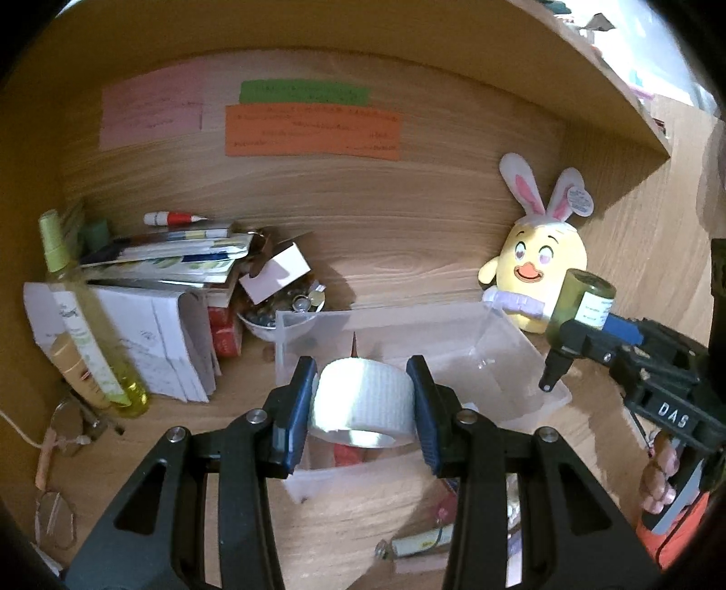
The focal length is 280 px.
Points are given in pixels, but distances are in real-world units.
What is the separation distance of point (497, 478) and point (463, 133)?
0.39 metres

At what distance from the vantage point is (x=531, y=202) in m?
0.36

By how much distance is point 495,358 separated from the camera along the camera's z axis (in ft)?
1.03

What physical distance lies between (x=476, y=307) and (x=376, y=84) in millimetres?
295

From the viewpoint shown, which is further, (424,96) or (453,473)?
(424,96)

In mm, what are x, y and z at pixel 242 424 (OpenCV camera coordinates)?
(-36, 39, 71)

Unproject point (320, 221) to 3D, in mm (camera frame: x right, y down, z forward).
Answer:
(-52, -91, 342)

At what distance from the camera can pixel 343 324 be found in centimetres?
28.1

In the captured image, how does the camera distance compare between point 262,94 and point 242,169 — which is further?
point 242,169

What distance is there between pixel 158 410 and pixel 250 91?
14.14 inches

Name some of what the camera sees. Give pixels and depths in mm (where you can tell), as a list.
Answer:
- desk [363, 508]: 178 mm
- clear bin [522, 363]

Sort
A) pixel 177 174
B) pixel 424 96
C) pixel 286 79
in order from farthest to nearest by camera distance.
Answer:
pixel 424 96
pixel 177 174
pixel 286 79

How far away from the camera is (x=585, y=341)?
128mm

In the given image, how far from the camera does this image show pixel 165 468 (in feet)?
0.17

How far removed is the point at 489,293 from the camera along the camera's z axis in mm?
408

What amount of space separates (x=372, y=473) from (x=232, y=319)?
210 millimetres

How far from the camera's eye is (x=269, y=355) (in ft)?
1.02

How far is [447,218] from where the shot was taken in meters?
0.39
